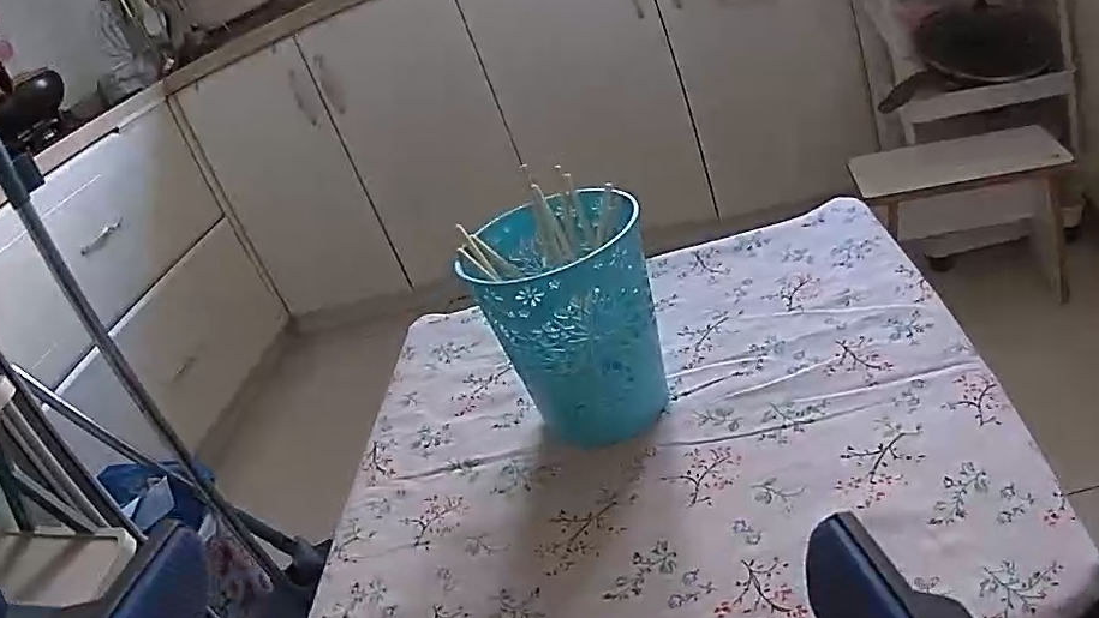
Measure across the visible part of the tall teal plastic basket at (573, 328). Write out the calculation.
True span: about 11.1 cm
Edge pixels: (496, 333), (654, 308)
Span in the image = sqrt((654 - 496)^2 + (333 - 308)^2) = 160 px
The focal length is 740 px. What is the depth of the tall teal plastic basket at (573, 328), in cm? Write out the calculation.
Depth = focal length * true span / span in the image = 740 * 11.1 / 160 = 51.3 cm
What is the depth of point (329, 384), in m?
1.67
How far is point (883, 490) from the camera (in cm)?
40.6
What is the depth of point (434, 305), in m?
1.79
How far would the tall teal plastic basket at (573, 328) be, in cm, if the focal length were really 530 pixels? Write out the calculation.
Depth = focal length * true span / span in the image = 530 * 11.1 / 160 = 36.8 cm
